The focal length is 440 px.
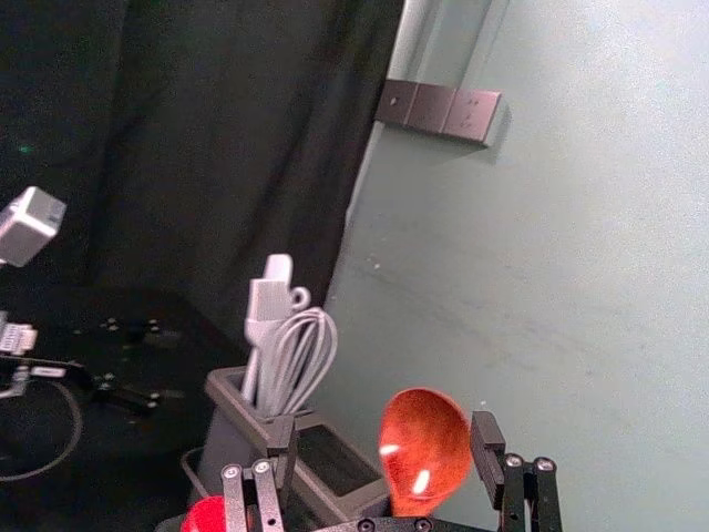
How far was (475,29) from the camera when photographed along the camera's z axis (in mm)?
819

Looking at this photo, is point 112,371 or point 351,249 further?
point 351,249

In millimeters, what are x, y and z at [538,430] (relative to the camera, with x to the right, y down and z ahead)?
(311, 274, 726)

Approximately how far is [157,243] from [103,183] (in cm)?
14.5

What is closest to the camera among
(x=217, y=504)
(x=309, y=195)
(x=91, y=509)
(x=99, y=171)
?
(x=217, y=504)

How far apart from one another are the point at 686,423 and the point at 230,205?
2.752 feet

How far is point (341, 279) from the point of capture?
1011 millimetres

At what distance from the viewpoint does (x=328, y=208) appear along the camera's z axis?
959 mm

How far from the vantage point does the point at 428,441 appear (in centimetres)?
27.5

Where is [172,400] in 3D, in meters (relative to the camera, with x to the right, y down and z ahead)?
(-0.171, 0.126, 0.409)

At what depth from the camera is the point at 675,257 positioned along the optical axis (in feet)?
2.03

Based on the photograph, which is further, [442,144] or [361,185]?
[361,185]

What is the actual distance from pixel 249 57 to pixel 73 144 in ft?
1.09

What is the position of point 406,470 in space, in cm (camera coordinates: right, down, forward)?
(3.3, 12.8, 27.3)

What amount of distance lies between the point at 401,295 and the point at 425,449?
0.64 m

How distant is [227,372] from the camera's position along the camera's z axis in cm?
34.8

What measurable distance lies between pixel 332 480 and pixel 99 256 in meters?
0.71

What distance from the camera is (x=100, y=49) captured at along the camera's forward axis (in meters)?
0.65

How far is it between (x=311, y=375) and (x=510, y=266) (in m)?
0.54

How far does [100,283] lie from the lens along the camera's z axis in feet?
2.65

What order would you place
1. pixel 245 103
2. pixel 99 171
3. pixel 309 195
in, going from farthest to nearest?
pixel 309 195 → pixel 245 103 → pixel 99 171

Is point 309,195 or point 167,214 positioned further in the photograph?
point 309,195

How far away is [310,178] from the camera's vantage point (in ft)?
3.06
